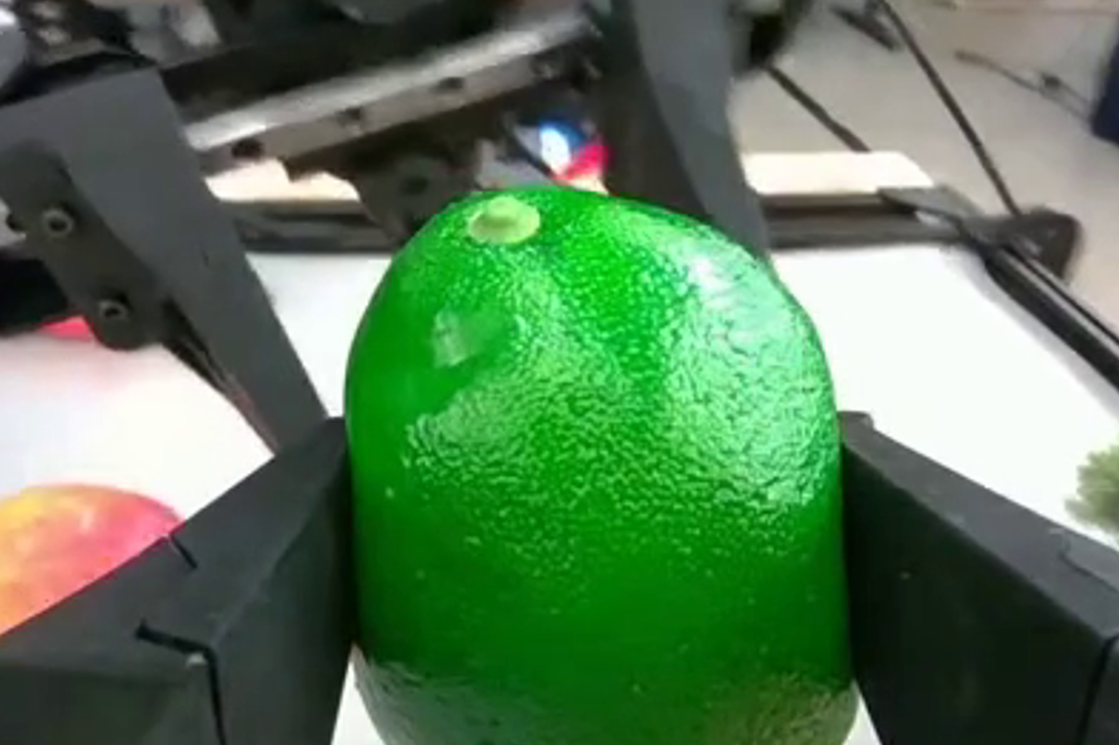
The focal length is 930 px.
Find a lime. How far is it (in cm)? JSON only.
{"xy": [598, 515], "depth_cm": 8.3}
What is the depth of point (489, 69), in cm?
17.2
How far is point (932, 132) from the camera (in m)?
3.160
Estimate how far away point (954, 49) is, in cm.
400.2
